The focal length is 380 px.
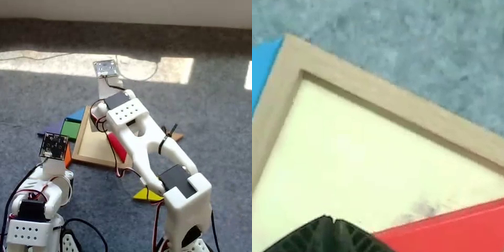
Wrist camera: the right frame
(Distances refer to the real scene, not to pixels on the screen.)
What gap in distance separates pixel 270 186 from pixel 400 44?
0.249 ft

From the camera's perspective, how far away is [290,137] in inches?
5.89

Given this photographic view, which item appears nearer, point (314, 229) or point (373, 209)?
point (314, 229)

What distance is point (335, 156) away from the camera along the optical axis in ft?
0.488

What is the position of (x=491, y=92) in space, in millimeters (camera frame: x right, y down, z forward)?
(43, -12, 147)

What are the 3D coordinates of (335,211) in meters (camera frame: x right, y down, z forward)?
(-0.017, 0.034, 0.150)

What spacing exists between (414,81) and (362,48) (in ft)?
0.076

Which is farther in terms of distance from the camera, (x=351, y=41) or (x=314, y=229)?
(x=351, y=41)

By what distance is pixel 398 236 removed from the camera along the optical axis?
0.467 ft

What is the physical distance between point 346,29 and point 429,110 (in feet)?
0.146

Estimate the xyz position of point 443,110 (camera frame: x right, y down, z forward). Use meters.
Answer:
(0.024, -0.005, 0.140)

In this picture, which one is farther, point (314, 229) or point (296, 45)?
point (296, 45)

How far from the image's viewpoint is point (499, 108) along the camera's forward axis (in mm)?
147

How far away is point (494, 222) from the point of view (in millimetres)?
141

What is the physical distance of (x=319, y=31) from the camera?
0.148 m

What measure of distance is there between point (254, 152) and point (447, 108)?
0.075 meters

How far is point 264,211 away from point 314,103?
0.049 m

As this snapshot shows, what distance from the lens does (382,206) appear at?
14.8 centimetres

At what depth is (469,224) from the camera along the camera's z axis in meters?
0.141

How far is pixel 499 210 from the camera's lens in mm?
140
